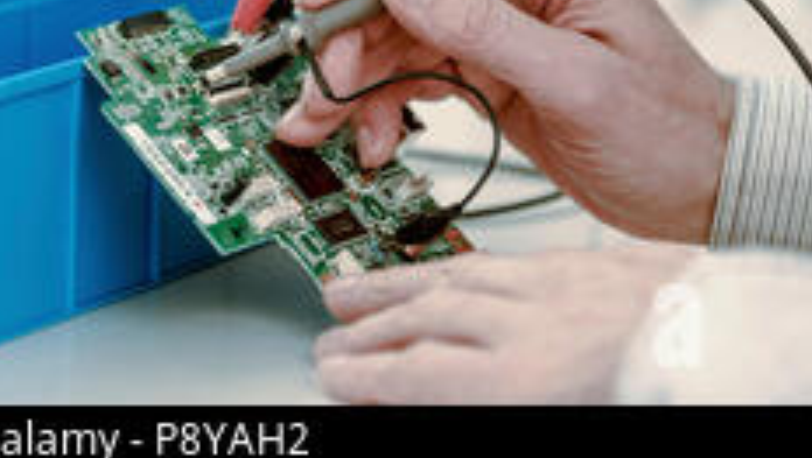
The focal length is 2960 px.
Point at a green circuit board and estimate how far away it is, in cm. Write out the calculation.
Position in the image: (250, 155)
Edges: (82, 36), (446, 256)
Apparent size = √((446 - 82)² + (256 - 36)²) = 425 px
Actual size ≈ 15.2 cm
Distance from the camera = focal length · actual size / apparent size = 2960 · 15.2 / 425 = 105.9 cm
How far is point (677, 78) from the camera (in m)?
1.150
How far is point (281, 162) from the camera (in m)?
1.071
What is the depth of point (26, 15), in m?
1.161
